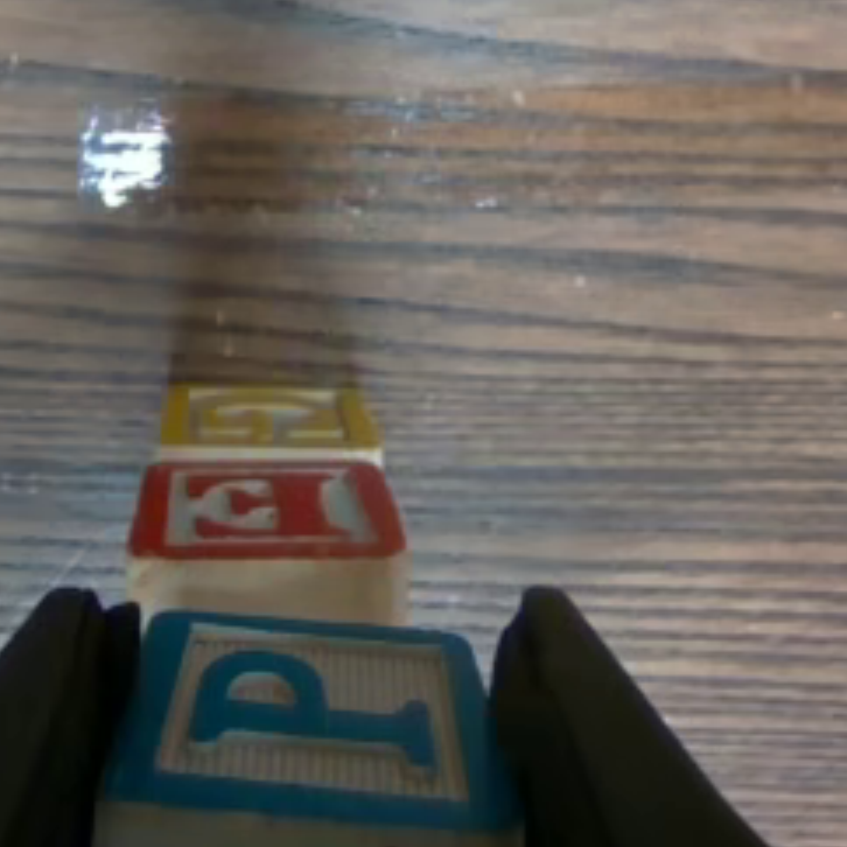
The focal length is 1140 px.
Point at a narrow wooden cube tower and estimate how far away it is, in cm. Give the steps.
Position in the image: (267, 537)
Endpoints: (131, 542), (404, 542)
Span in pixels = 404 − 131 = 273 px
Actual span ≈ 2.9 cm
Depth = focal length × actual span / span in pixels = 1140 × 2.9 / 273 = 12.1 cm
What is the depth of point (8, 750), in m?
0.07
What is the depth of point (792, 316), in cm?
17.8
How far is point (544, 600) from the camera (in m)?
0.09
